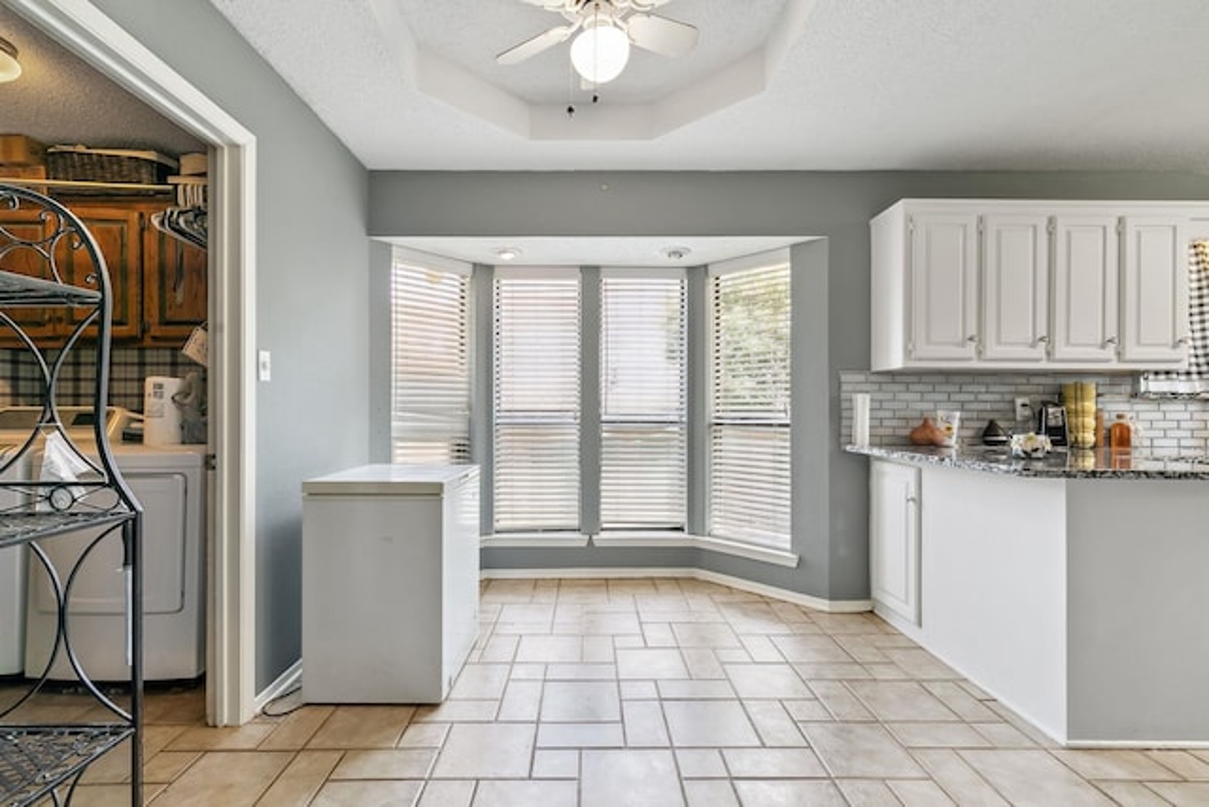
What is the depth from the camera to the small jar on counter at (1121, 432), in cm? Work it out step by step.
Edge pixels: (1121, 413), (1121, 450)
Real span across the line of sight ≈ 21.2 cm
Span in pixels = 450 - 413 = 37 px
Focal length ≈ 640 px
Distance = focal length * real span / span in pixels = 640 * 21.2 / 37 = 366.7 cm
